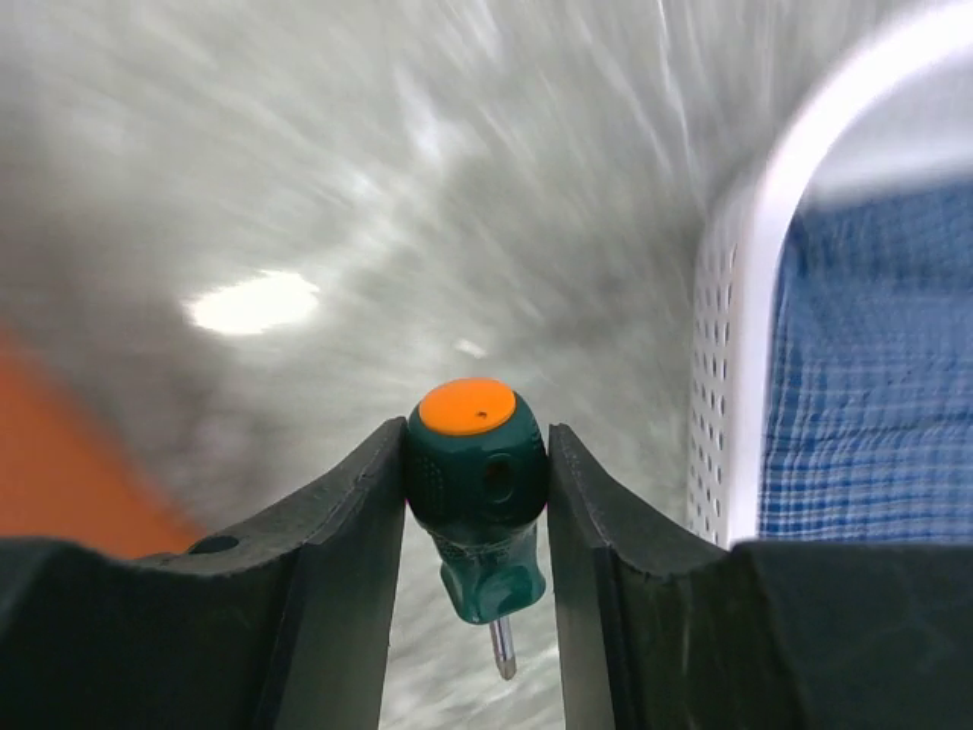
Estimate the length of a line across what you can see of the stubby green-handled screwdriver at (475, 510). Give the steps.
True size: about 6.0 cm
Endpoints: (475, 377), (475, 624)
Size in pixels = 624 - 377 = 247 px
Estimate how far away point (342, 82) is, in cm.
20.8
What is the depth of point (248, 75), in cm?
20.5
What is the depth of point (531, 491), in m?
0.131
